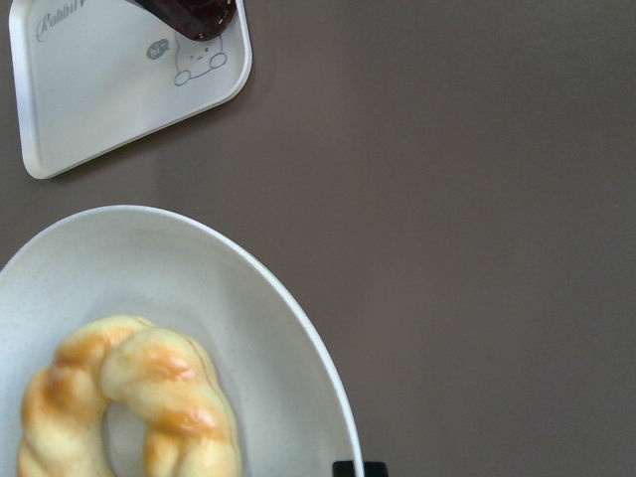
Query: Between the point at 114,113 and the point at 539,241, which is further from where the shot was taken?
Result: The point at 114,113.
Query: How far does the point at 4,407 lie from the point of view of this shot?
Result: 200 mm.
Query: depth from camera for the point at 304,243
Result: 351 mm.
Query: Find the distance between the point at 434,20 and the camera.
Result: 308 mm.
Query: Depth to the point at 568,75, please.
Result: 270 mm.
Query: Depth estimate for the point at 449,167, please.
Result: 301 mm.
